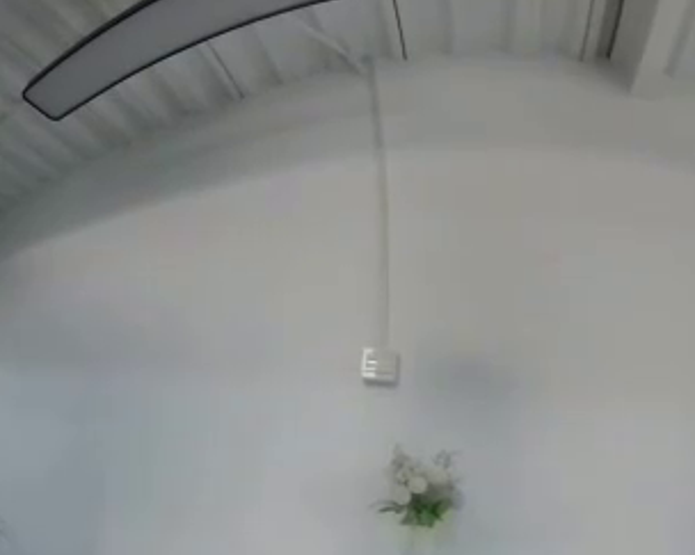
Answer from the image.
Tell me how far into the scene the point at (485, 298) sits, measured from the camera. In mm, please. It's roughly 940mm from the lens.
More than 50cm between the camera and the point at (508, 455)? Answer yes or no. yes
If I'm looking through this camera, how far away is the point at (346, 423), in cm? 84.3cm from the camera.
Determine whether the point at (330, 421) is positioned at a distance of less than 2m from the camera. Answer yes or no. yes
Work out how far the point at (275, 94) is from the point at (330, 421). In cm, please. Straight line: 136.6cm.
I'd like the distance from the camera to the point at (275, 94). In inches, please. Looks like 59.6in.
